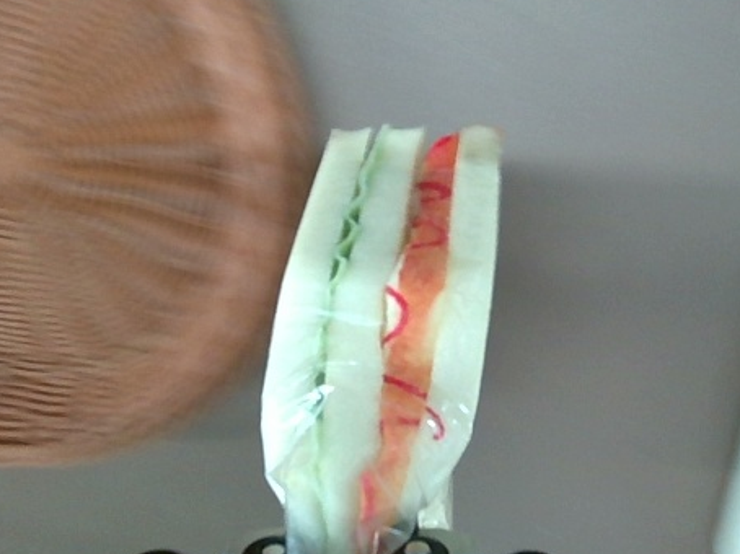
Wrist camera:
Need the farther of the sandwich at (383,370) and point (722,256) from the camera.
point (722,256)
does the camera sit more than 460 mm from the basket at (49,175)
(yes/no)
no
Point (437,489) vs point (134,447), which is nearer the lens?
point (437,489)
Along the viewing direction, how far away is point (682,180)? (Unit: millimeters)
289
I'd like the distance from the camera to point (147,356). (Unit: millimeters)
327
Which of point (677,492) and point (378,287) is at the greater distance from the camera?
point (677,492)
how far is it the basket at (49,175) to point (722,256)
(Unit: millimeters)
330
